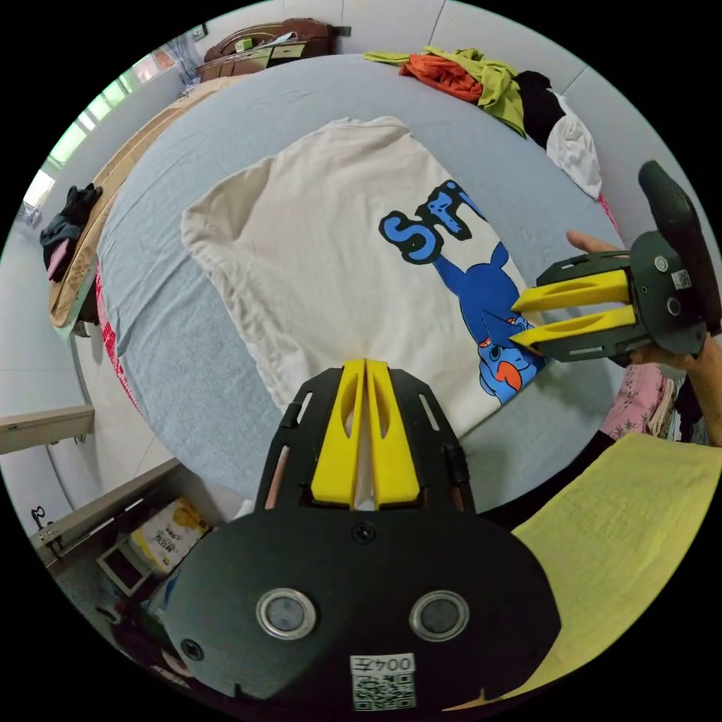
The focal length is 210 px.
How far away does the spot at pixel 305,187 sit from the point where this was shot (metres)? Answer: 0.199
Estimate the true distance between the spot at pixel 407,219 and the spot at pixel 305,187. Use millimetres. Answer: 132
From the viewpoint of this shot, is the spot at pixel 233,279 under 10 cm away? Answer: No.
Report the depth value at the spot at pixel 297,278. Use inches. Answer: 7.8
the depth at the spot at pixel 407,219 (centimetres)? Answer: 20.6
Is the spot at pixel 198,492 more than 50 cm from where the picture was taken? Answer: Yes.
